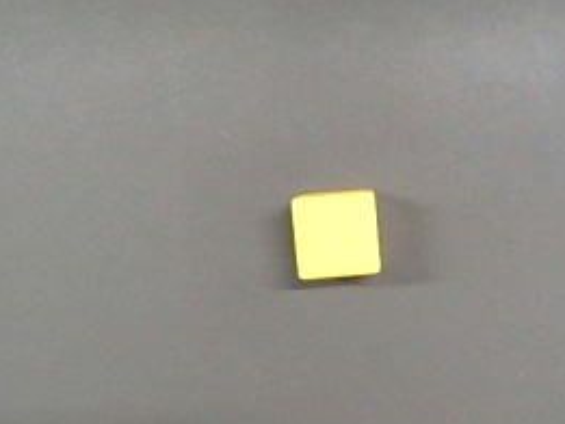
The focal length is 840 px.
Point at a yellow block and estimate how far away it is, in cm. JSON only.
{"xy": [334, 223], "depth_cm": 50.0}
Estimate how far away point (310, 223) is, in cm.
50.0
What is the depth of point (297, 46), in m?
0.54
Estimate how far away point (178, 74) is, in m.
0.55
